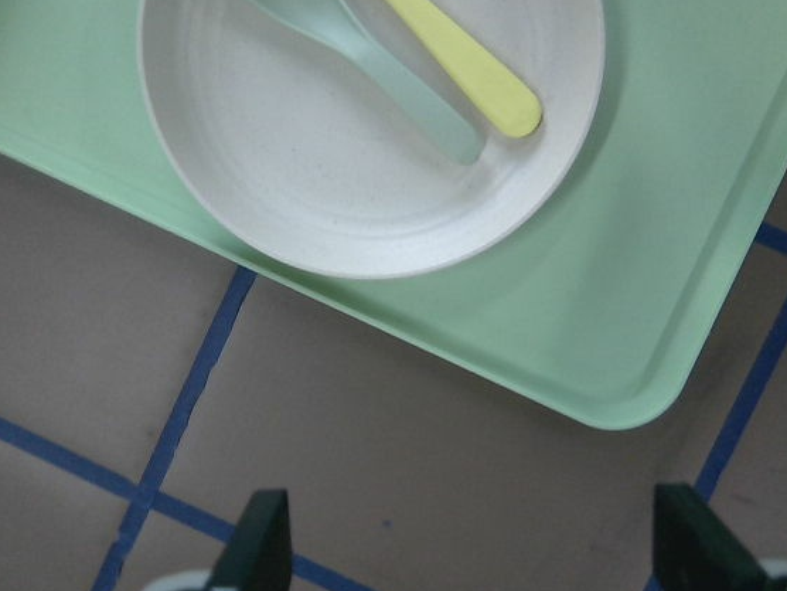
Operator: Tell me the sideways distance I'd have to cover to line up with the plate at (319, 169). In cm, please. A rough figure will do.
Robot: 6 centimeters left
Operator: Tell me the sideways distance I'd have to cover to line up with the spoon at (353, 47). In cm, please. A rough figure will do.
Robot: 4 centimeters left
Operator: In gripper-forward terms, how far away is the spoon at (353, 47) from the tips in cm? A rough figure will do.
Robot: roughly 16 centimeters
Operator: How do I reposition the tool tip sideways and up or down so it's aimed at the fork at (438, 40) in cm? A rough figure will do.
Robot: 0 centimeters left; 15 centimeters up
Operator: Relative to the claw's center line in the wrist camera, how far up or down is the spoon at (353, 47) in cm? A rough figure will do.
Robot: 15 centimeters up
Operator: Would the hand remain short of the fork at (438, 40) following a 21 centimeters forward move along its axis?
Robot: no
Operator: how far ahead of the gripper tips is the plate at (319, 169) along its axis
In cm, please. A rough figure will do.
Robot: roughly 15 centimeters
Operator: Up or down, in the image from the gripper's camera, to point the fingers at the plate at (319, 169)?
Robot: up
